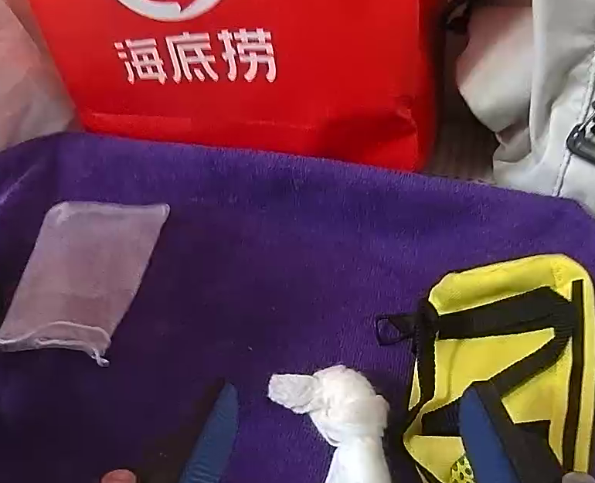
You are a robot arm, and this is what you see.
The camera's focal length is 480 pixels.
The picture puts the point at (181,164) at a depth of two hundred sixty-four millimetres.
Along the camera's viewing axis, the point at (467,422) is one hundred millimetres out.
The depth of the point at (394,147) is two hundred thirty-two millimetres.
In the comparison between the point at (50,209) and the point at (501,132), the closer to the camera is the point at (501,132).
